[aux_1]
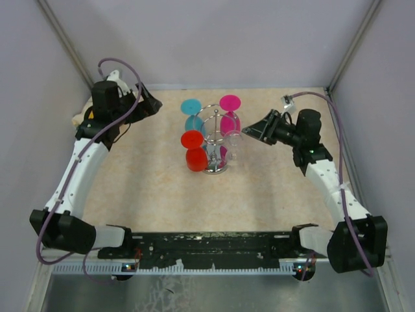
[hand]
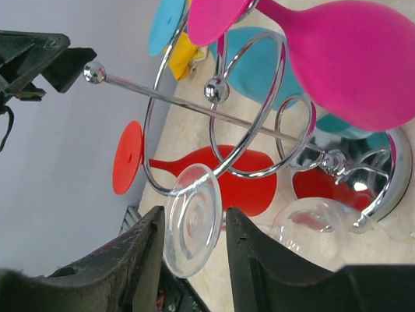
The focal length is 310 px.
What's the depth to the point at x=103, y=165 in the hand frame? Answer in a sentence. Looking through the camera, the point at x=103, y=165 in the hand frame is about 85.2 centimetres away.
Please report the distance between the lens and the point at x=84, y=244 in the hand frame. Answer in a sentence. By my estimate, the point at x=84, y=244 in the hand frame is 88.5 centimetres from the camera.
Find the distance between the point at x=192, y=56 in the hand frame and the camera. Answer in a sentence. The photo places the point at x=192, y=56 in the hand frame at a depth of 71.9 centimetres.
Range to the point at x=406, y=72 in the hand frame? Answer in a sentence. Relative to the camera, the point at x=406, y=72 in the hand frame sits at a depth of 20.0 centimetres.
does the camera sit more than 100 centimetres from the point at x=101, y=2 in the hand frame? no
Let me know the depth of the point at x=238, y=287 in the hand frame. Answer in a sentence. By my estimate, the point at x=238, y=287 in the hand frame is 10.0 centimetres from the camera.
